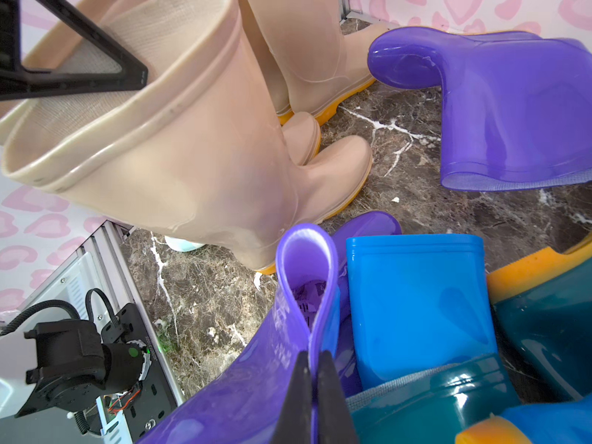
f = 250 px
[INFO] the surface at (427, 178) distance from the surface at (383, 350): 10 inches
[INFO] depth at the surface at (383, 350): 9 inches
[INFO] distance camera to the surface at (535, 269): 9 inches
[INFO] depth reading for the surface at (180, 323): 16 inches
